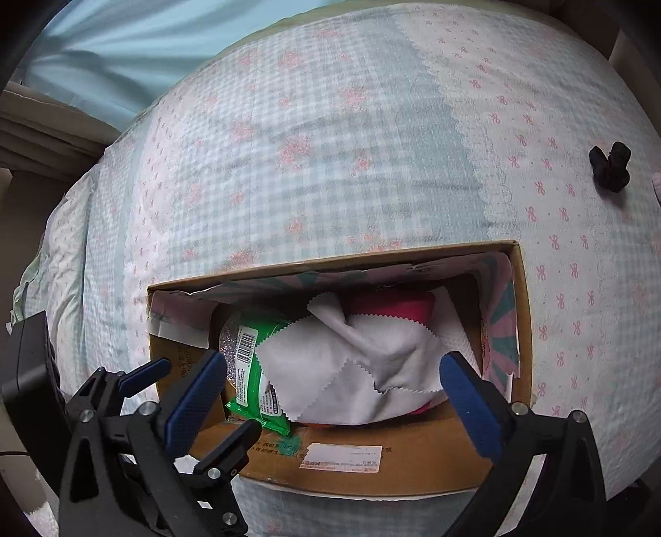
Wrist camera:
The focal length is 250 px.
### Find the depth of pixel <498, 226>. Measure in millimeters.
194

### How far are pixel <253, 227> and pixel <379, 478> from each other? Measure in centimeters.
27.6

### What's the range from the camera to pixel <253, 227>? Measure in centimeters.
27.9

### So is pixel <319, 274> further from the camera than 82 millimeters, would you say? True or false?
True

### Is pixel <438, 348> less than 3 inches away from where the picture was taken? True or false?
False

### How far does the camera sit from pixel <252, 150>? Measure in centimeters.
28.7

